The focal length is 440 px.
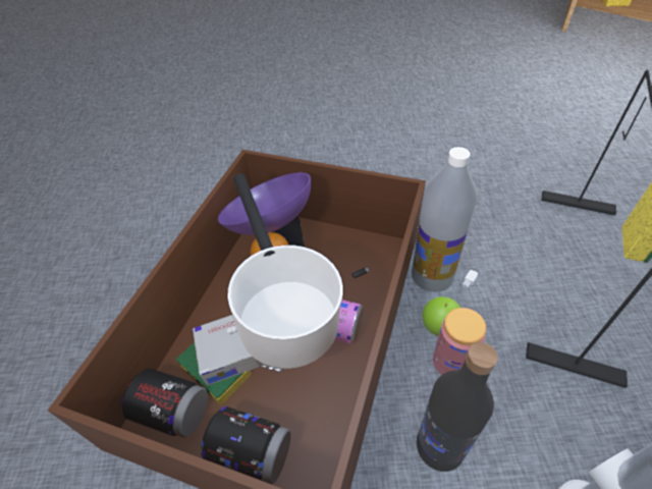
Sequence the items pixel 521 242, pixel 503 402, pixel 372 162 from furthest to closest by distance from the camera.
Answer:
pixel 372 162
pixel 521 242
pixel 503 402

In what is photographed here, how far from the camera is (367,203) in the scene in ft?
3.078

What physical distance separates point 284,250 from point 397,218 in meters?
0.327

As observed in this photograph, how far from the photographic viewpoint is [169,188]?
3.740ft

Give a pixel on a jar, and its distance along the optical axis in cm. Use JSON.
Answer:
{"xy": [457, 338], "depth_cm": 66.9}

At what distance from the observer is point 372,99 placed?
139.1cm

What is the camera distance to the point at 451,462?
0.625 meters

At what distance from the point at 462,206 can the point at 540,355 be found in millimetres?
308

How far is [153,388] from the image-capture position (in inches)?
26.85

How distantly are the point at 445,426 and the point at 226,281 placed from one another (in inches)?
21.40

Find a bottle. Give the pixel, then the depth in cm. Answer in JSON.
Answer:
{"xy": [457, 411], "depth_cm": 51.9}

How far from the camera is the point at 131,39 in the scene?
70.34 inches

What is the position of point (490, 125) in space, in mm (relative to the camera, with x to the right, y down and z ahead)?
(478, -344, 1265)

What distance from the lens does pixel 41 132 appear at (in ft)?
4.419

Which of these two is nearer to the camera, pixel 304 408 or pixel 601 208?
pixel 304 408

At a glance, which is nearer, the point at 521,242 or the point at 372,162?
the point at 521,242

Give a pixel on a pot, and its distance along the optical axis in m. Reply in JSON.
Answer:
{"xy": [283, 297], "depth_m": 0.751}

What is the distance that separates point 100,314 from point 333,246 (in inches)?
19.84

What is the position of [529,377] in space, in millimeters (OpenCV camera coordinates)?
(353, 231, 757)

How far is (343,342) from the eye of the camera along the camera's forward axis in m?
0.815
